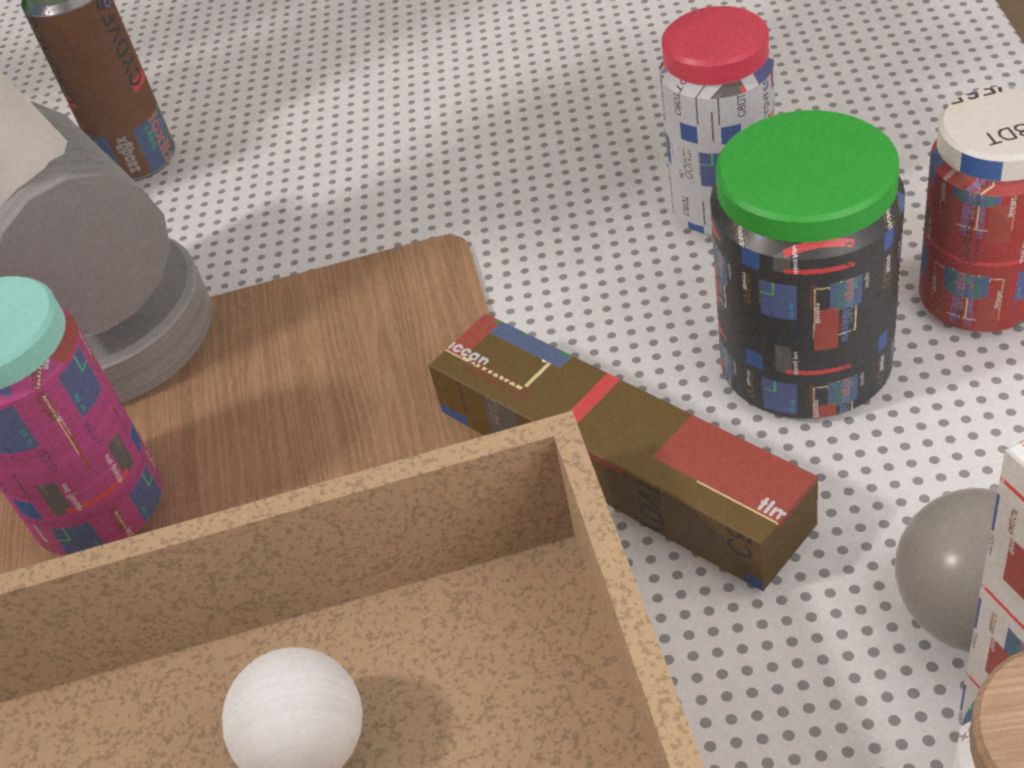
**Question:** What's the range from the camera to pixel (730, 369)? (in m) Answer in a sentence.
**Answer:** I'd estimate 0.643 meters.

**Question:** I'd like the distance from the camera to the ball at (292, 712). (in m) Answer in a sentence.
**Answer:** Its depth is about 0.504 meters.

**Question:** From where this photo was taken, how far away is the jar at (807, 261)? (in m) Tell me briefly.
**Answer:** Somewhere near 0.558 meters.

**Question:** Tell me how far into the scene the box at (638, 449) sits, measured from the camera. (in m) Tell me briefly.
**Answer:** Around 0.591 meters.

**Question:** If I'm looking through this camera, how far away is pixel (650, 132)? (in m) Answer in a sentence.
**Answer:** It's about 0.820 meters away.

